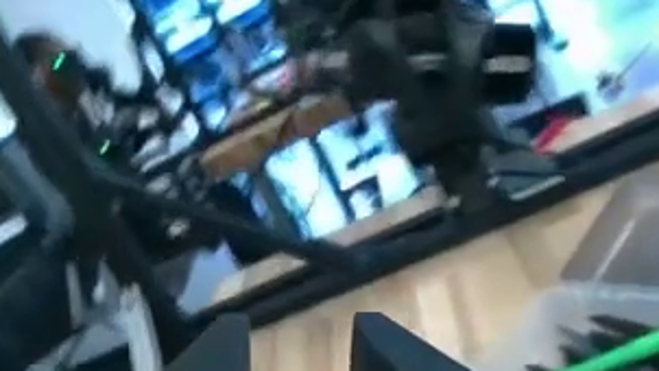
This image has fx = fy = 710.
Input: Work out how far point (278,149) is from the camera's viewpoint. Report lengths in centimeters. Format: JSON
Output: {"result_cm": 191.5}
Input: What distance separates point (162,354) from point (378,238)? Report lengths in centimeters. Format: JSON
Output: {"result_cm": 27.9}
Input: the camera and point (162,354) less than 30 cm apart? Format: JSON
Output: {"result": false}
